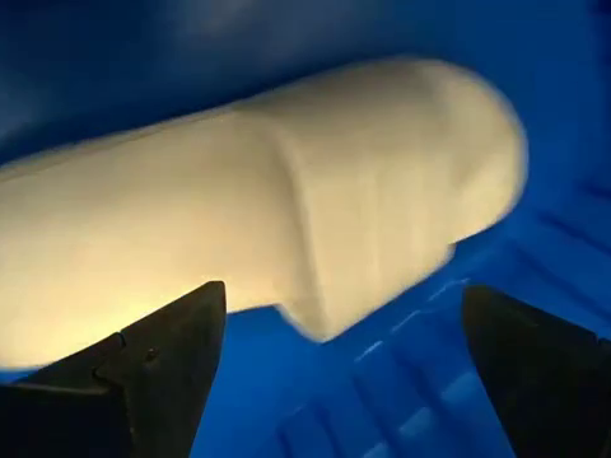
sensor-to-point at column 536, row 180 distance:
246mm
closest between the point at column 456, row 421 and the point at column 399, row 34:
the point at column 399, row 34
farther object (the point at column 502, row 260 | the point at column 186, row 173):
the point at column 502, row 260
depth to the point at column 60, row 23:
142mm
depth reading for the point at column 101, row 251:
163mm
